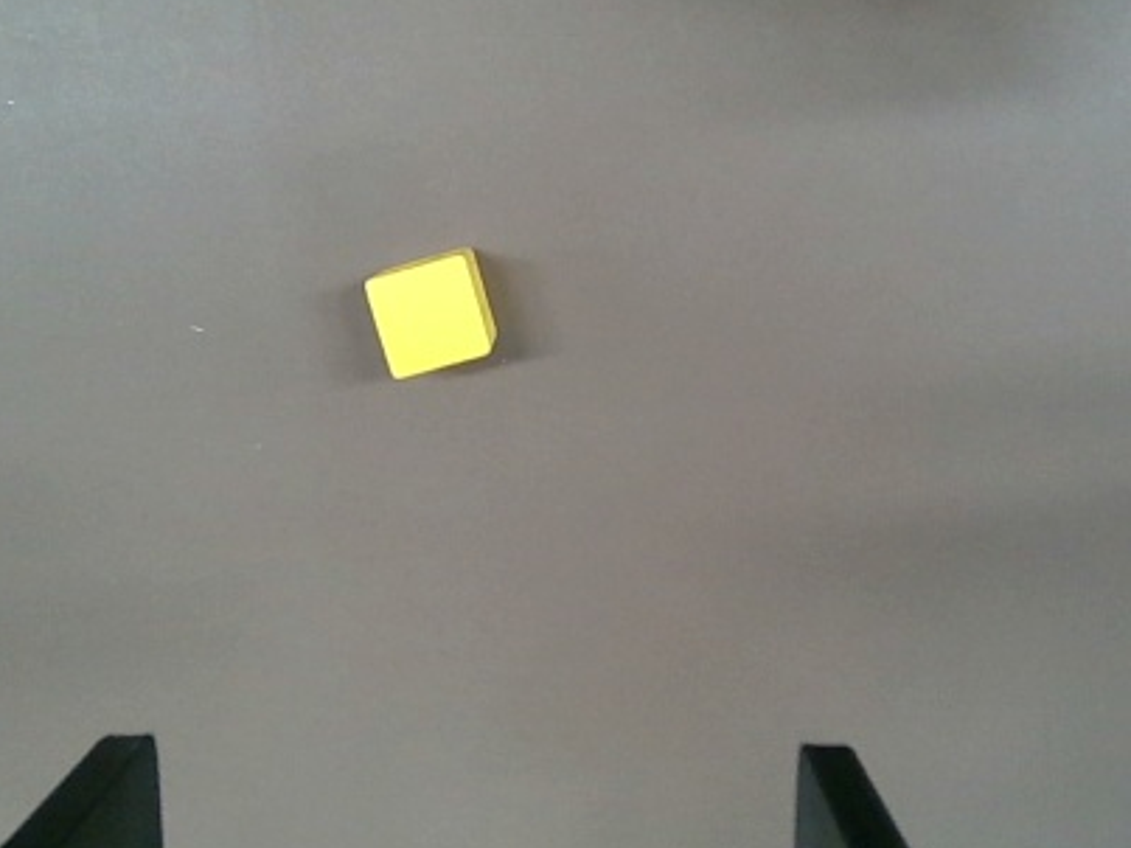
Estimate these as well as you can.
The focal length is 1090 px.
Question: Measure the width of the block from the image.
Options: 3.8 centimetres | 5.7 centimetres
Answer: 5.7 centimetres

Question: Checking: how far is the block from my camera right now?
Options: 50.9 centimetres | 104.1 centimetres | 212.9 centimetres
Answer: 50.9 centimetres

